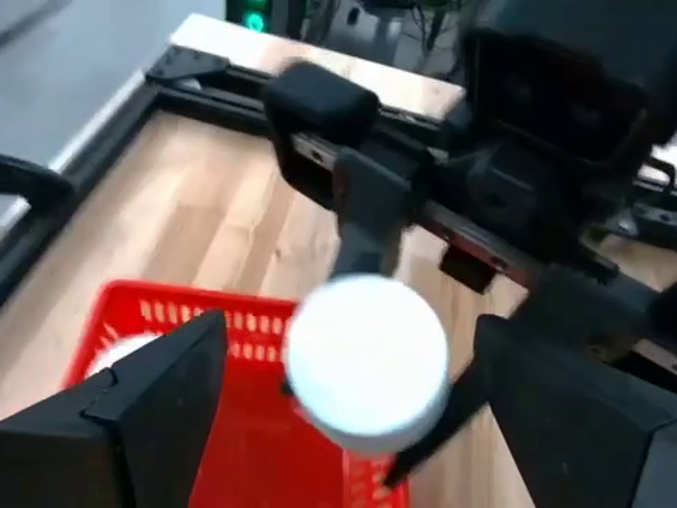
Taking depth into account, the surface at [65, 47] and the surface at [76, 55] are 3.2 inches apart.
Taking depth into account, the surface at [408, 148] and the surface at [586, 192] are 2.1 inches apart.
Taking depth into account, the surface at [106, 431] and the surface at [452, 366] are 10.7 inches apart.
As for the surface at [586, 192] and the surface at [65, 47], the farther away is the surface at [65, 47].
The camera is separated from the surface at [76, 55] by 74.0 inches.
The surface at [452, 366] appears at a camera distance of 11.9 inches.
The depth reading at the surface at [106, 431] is 2.2 inches.
